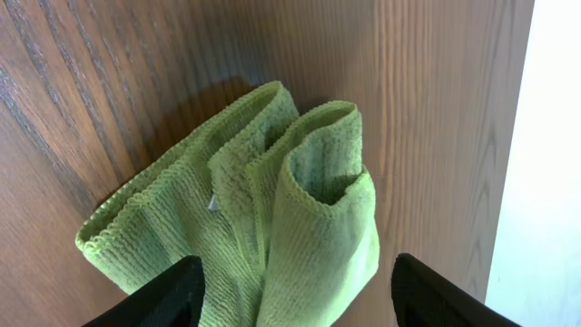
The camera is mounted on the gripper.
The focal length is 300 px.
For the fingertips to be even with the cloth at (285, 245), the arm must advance 2.7 cm.
